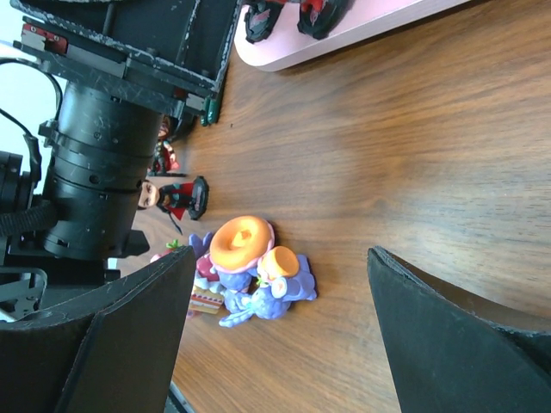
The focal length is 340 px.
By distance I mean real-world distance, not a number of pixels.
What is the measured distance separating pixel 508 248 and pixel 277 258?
0.14 metres

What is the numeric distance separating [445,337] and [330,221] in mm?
181

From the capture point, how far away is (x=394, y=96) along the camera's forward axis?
0.22 m

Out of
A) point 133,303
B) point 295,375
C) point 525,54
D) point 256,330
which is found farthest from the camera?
point 256,330

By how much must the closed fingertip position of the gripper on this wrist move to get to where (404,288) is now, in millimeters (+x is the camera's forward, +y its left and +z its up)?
(-47, -38, -5)

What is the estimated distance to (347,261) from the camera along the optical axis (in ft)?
0.78

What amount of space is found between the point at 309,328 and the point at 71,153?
0.653 ft

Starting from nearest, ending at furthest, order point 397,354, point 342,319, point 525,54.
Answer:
1. point 397,354
2. point 525,54
3. point 342,319

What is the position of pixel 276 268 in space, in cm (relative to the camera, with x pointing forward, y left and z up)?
(24.2, 0.4, -4.0)

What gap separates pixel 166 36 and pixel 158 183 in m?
0.44

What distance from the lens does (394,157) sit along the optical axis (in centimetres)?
21.7

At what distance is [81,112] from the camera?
18.4cm

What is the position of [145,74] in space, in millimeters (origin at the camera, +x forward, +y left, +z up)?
(178, 73, 73)

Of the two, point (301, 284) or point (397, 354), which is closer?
point (397, 354)

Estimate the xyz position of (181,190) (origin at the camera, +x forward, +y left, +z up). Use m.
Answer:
(0.429, 0.128, 0.027)

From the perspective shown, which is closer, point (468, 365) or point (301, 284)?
point (468, 365)

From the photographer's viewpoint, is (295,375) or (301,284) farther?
(295,375)

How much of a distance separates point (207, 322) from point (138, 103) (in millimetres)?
281

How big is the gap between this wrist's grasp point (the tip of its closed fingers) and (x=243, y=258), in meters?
0.14

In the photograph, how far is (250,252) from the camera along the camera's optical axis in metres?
0.28

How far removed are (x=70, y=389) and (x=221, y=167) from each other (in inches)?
13.96

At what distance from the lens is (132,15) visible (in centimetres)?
17.1

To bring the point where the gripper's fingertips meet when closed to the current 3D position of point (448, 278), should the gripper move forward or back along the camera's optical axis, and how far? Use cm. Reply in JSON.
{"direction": "forward", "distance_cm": 3.2}

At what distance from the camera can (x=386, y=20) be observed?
0.20 meters

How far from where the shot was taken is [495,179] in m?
0.17

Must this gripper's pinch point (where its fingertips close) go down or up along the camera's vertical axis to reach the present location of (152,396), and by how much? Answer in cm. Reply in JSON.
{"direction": "down", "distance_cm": 3.8}

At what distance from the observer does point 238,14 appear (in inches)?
7.59
